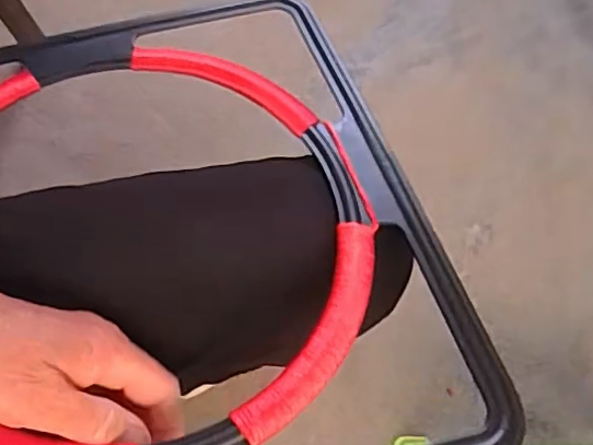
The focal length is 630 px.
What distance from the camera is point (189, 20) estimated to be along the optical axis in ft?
1.470

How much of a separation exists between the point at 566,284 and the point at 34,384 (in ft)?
2.756

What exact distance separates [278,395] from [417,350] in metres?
0.614

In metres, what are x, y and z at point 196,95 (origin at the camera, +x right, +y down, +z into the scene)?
(-0.154, -0.190, 0.942)

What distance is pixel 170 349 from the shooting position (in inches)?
13.90

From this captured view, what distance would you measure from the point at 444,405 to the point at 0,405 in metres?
0.691

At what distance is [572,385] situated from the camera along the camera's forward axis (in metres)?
0.909

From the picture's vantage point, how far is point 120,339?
0.975 ft

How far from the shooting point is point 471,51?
3.551 ft

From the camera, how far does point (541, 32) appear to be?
1.110m

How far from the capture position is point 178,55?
418 mm

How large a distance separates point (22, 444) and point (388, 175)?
9.58 inches

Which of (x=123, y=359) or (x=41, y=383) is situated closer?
(x=41, y=383)

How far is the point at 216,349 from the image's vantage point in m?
0.364

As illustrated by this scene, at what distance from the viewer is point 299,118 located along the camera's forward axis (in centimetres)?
39.3

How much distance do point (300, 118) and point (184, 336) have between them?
148mm

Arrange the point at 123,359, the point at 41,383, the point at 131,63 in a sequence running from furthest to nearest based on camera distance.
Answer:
1. the point at 131,63
2. the point at 123,359
3. the point at 41,383

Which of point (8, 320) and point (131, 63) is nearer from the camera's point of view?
point (8, 320)

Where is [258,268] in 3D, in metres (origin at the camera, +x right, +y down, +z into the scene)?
(-0.023, 0.026, 0.353)

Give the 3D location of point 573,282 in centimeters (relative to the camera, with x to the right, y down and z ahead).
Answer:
(36.0, 8.2, 96.0)

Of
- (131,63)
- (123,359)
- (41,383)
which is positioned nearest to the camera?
(41,383)

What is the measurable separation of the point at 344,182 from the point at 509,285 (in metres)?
0.634
